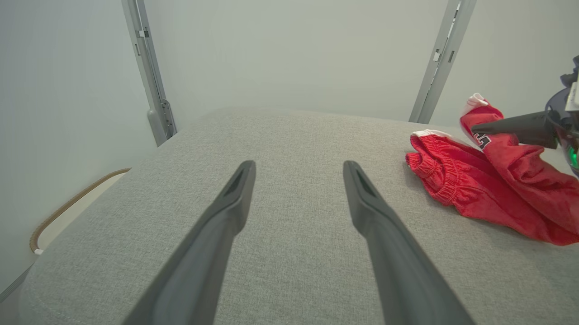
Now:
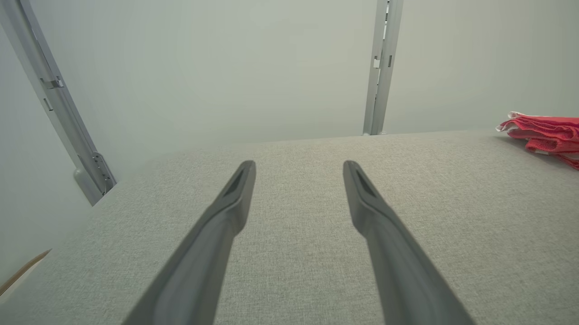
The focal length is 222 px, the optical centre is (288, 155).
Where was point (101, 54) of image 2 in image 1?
[185, 12]
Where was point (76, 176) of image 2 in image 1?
[149, 115]
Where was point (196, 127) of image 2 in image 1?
[252, 92]
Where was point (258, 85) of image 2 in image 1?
[316, 61]
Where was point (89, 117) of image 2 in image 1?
[164, 68]
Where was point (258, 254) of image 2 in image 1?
[311, 184]
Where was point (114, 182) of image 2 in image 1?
[174, 129]
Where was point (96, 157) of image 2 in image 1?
[164, 103]
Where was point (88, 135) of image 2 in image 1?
[161, 84]
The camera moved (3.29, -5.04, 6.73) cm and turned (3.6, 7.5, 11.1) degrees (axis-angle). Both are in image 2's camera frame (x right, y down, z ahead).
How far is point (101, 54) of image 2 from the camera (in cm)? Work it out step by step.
Match in image 1: (185, 12)
Lens distortion: too large to triangulate
Depth ≈ 63.1 cm
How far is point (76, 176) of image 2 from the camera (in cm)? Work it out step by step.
Match in image 1: (149, 115)
Lens distortion: too large to triangulate
Depth ≈ 65.5 cm
